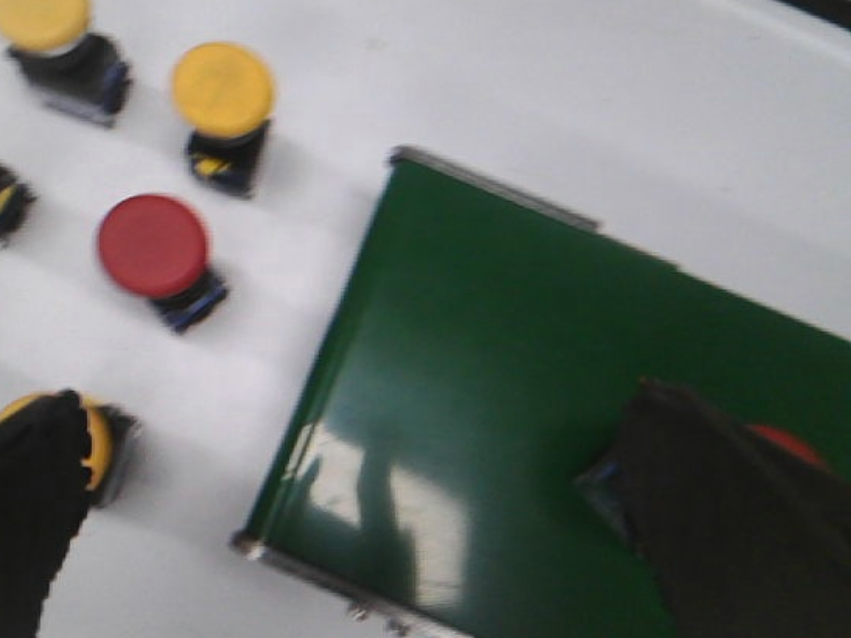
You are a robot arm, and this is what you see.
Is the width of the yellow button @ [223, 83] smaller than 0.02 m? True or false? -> false
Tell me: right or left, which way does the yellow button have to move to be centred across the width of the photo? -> right
